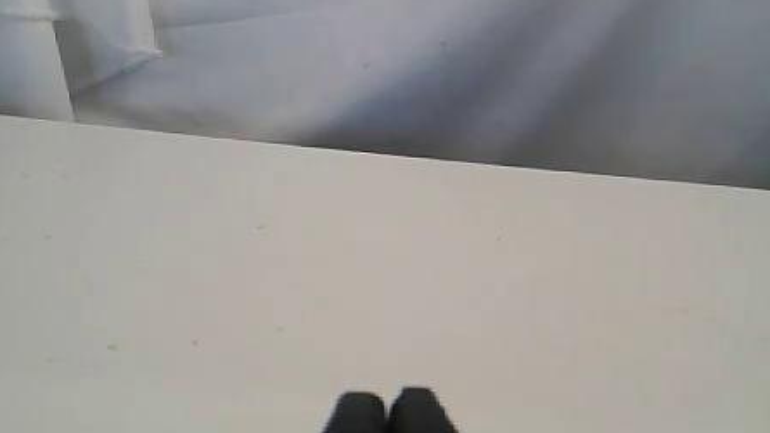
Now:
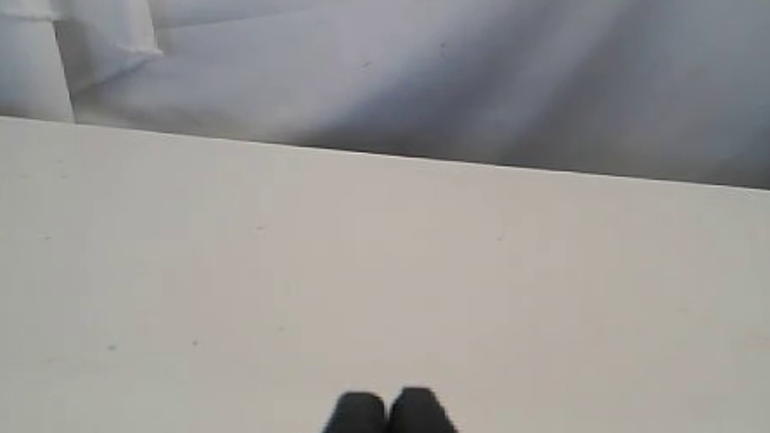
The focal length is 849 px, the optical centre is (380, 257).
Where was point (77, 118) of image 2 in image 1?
[77, 118]
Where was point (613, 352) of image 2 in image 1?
[616, 352]
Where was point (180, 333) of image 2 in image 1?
[180, 333]
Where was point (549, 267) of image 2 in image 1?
[551, 267]
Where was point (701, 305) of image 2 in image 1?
[704, 306]
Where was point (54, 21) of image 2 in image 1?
[53, 21]
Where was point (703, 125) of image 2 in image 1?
[705, 126]
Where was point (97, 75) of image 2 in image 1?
[97, 75]
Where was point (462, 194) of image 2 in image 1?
[464, 194]
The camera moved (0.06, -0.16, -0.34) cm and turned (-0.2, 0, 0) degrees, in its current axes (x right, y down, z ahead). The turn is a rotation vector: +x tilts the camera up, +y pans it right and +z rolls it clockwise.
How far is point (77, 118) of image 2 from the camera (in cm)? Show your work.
In image 1: (77, 118)
Lens distortion: small
Without the rotation = (77, 118) rotated by (0.2, 0, 0) degrees = (77, 115)
Shift in y = 115 - 118 = -3 px, too small to triangulate
Depth by eye ≈ 87.4 cm
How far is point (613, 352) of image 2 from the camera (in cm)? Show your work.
In image 1: (616, 352)
Lens distortion: small
Without the rotation = (616, 352) rotated by (0.2, 0, 0) degrees = (616, 349)
Shift in x = 616 - 613 = 3 px, too small to triangulate
Depth by eye ≈ 47.8 cm
